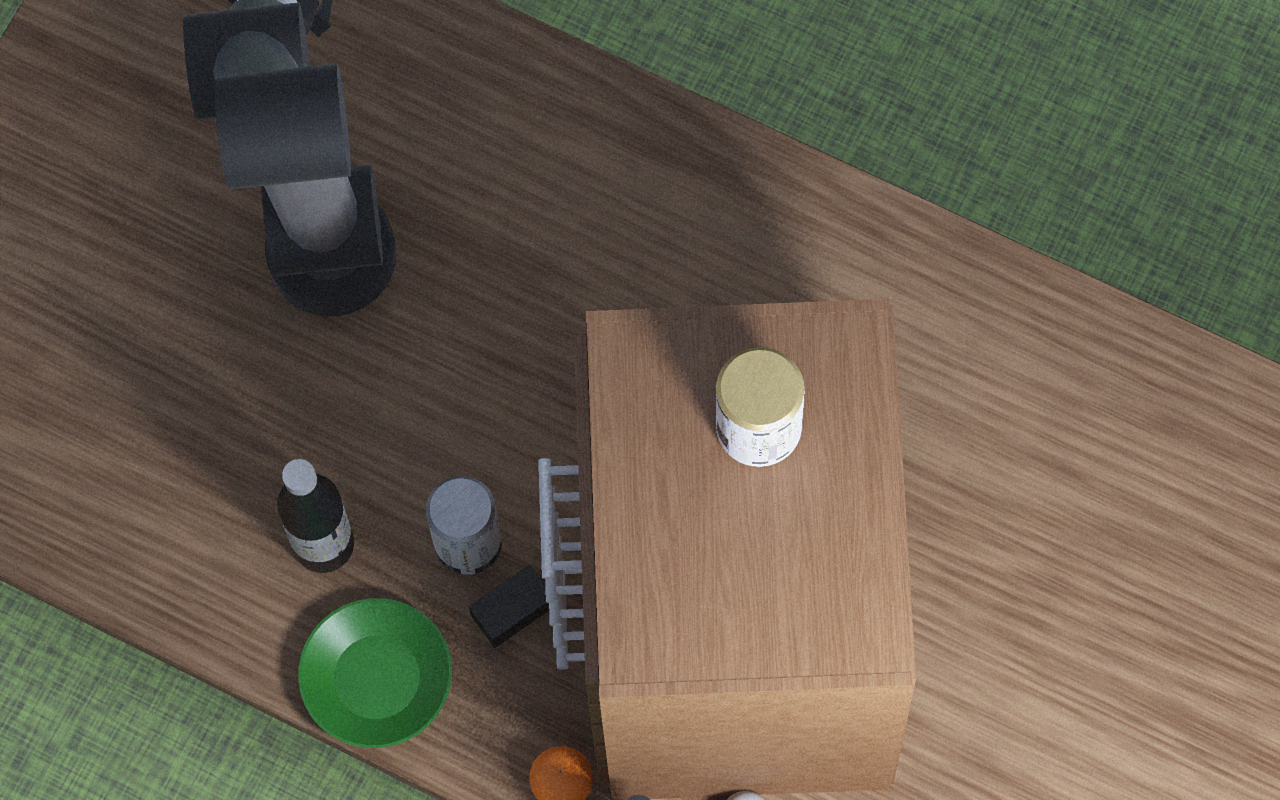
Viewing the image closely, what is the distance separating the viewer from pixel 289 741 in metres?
4.293

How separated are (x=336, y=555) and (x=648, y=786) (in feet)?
1.241

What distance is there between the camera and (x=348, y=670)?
11.900 ft

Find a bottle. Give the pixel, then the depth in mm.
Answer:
(314, 518), 3513 mm

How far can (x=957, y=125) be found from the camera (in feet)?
14.796

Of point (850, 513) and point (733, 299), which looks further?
point (733, 299)

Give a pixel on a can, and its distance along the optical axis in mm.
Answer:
(464, 525), 3547 mm

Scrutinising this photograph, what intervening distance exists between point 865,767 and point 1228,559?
43.7 centimetres

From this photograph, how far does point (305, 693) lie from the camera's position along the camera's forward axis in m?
3.604

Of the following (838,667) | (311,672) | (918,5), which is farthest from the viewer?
(918,5)

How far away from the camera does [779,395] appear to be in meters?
3.152

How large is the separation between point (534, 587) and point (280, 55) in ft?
1.947

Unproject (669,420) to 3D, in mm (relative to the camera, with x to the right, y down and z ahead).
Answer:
(26, 18, 3262)

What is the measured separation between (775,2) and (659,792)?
52.15 inches

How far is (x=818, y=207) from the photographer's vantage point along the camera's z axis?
3769mm

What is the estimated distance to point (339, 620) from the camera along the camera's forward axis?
3629 mm

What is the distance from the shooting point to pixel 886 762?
3471 mm

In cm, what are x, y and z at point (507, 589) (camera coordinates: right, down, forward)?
(-12.7, 18.2, 361.8)

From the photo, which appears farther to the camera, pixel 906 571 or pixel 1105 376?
pixel 1105 376
